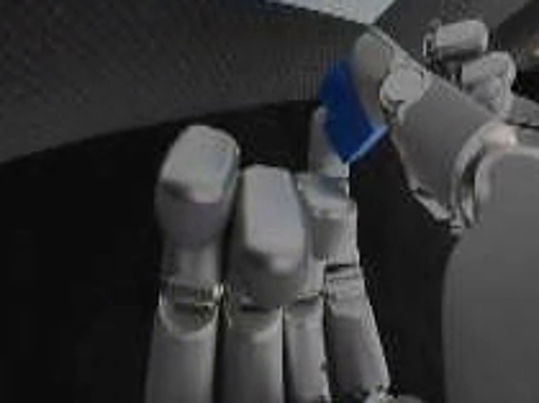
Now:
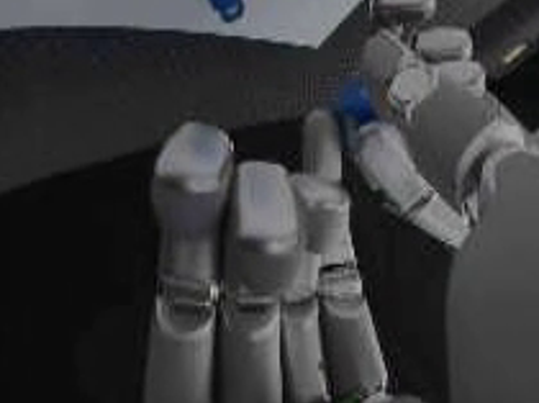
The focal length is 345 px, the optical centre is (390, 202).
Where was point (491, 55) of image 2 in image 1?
[524, 48]
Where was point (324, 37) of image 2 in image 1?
[381, 11]
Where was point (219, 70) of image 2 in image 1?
[278, 40]
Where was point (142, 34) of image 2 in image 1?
out of view
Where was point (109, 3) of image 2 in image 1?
out of view
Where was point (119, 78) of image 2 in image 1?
[185, 38]
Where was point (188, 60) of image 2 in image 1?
[252, 26]
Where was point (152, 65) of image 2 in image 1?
[218, 28]
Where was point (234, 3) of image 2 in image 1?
out of view
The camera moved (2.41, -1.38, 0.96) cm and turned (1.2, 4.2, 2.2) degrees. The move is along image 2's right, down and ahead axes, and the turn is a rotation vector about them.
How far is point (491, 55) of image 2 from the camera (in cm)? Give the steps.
In image 1: (524, 48)
Lens distortion: too large to triangulate
Depth ≈ 148.8 cm
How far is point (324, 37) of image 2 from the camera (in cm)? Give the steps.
In image 1: (381, 11)
Lens distortion: too large to triangulate
Depth ≈ 34.2 cm
